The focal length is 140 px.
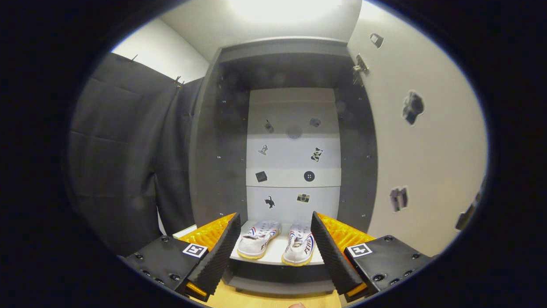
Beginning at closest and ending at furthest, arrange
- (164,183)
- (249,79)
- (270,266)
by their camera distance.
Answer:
1. (270,266)
2. (249,79)
3. (164,183)

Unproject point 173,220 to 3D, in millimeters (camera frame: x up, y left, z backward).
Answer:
(-460, 626, -637)

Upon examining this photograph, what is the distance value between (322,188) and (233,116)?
0.413 m

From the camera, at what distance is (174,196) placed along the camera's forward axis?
68.6 centimetres

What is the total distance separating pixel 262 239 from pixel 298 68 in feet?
1.790

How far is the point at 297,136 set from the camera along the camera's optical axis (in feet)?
1.708

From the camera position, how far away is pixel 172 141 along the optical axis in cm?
72.9

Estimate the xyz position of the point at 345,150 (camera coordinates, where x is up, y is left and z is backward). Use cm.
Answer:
(1.6, -23.7, -43.9)

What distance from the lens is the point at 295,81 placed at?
0.470m

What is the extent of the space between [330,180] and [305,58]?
18.28 inches

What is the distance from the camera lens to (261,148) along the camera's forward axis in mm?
533

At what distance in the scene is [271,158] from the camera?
20.54 inches

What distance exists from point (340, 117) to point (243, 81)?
1.257ft

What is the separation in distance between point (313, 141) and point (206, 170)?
0.380 meters

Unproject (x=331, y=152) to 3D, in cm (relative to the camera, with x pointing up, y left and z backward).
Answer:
(0.9, -20.9, -49.3)

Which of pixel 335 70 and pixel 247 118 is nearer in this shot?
pixel 335 70

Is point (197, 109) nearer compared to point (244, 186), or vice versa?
point (197, 109)

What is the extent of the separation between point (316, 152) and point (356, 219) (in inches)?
11.70

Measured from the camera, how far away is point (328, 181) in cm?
48.0

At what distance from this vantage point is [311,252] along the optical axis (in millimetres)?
239

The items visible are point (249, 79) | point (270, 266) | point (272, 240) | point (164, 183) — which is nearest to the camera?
point (270, 266)

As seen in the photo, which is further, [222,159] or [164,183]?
[164,183]

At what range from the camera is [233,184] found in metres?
0.412
